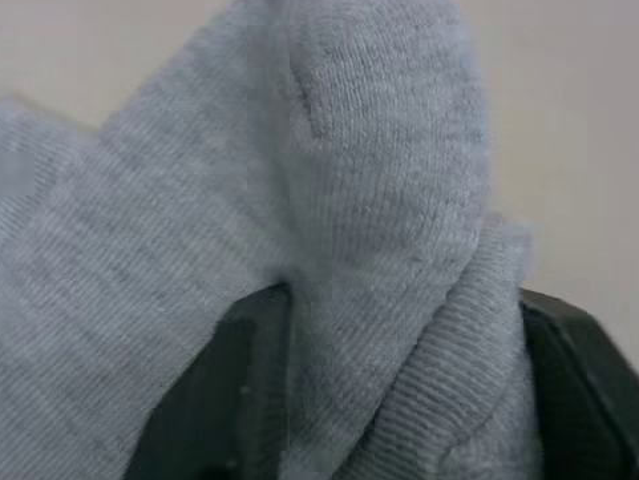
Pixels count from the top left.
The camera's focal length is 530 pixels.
i need the depth for the point at (x=326, y=334)
Tell me briefly. The point at (x=326, y=334) sits about 80mm away.
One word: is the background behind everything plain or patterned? Plain
Depth-wise, the point at (x=60, y=157) or the point at (x=372, y=208): which comes first? Tell me briefly. The point at (x=372, y=208) is in front.
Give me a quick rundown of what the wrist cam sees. Grey ribbed knit fabric fills most of the view, bunched up and folded close to the camera. Two dark gripper fingers show at the lower part of the frame, on either side of a bunched section. Behind it is a plain beige background, and the image is a bit blurry.
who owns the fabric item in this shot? Can't tell from a photo.
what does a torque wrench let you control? How tightly a fastener is turned.
How far away does the point at (x=453, y=73) sit from the point where this was shot? Tell me briefly. About 84mm from the camera.
